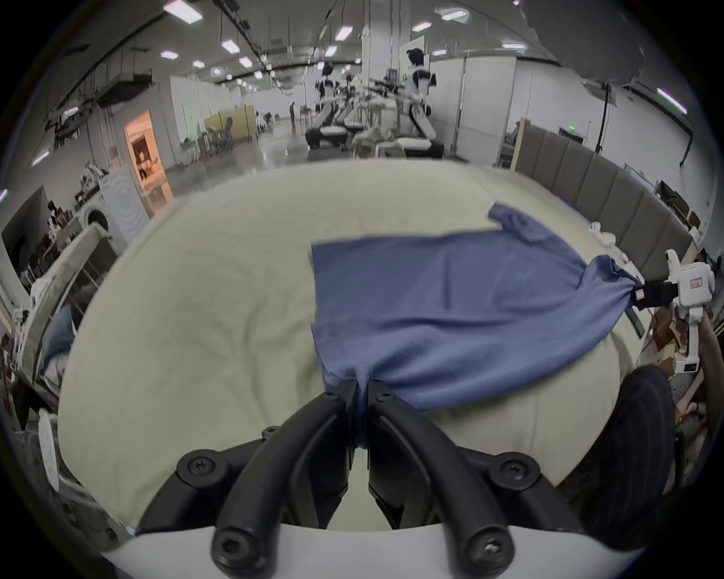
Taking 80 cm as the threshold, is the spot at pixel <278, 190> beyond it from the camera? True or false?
False.

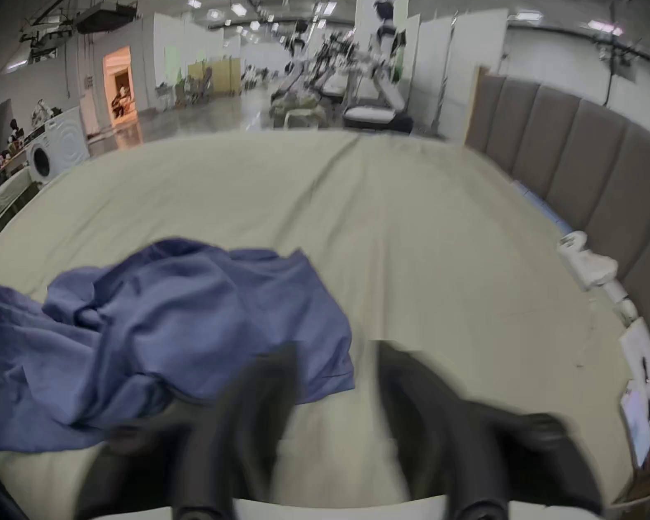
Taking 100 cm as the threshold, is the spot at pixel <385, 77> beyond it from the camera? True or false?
True.

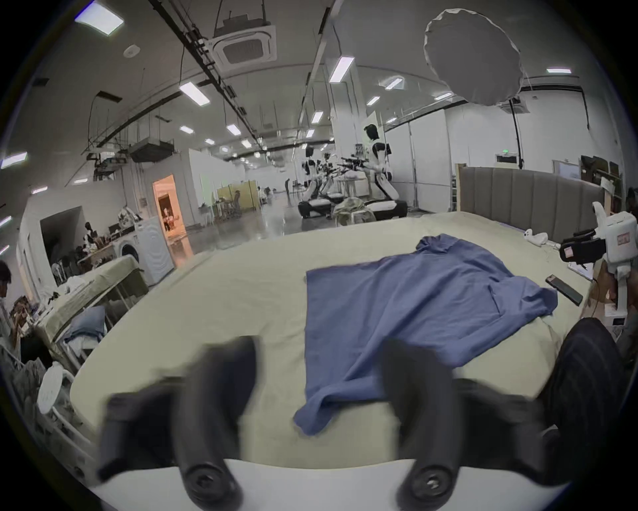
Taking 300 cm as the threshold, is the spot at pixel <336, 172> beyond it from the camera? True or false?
True.

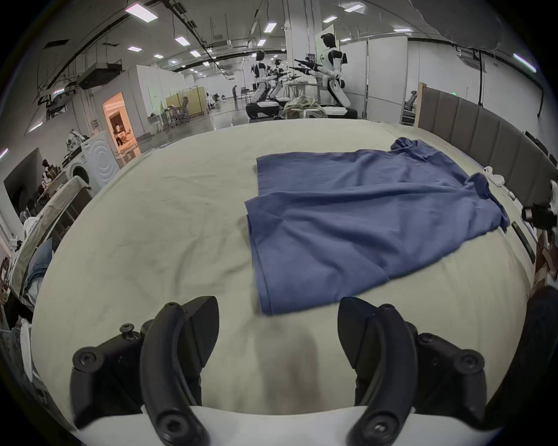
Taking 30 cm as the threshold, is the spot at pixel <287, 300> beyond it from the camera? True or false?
False.

